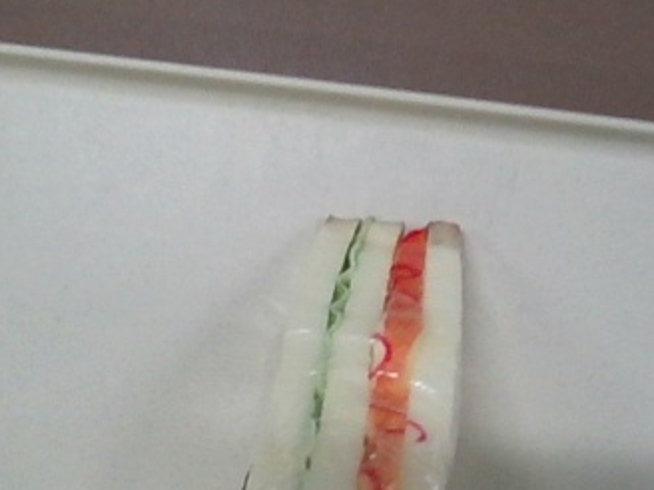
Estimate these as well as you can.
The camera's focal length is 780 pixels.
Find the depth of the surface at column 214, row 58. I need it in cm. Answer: I'd say 27.8 cm.
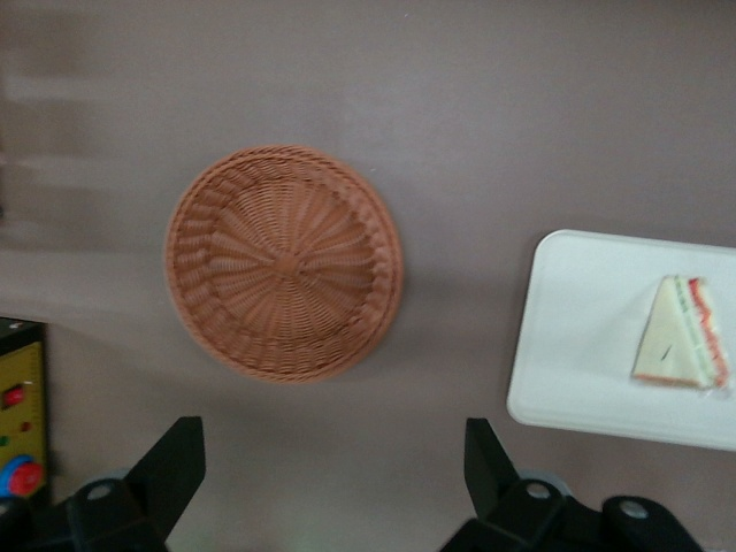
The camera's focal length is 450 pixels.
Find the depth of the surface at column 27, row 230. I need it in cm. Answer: I'd say 61.0 cm.
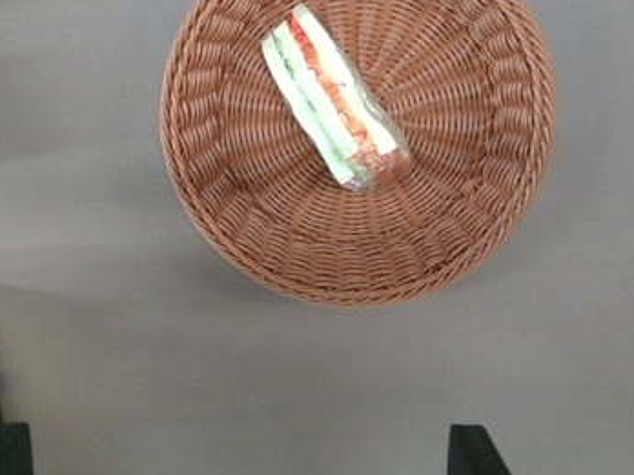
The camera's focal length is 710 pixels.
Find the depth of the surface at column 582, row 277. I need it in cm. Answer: I'd say 61.7 cm.
